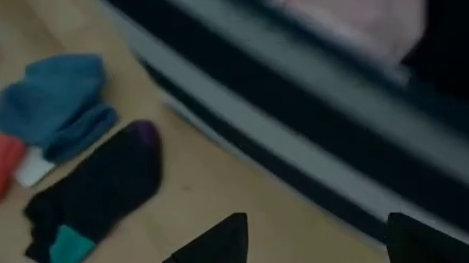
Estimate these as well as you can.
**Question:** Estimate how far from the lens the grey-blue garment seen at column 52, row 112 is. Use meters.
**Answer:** 0.362 m

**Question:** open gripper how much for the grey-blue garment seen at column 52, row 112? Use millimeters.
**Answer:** 113 mm

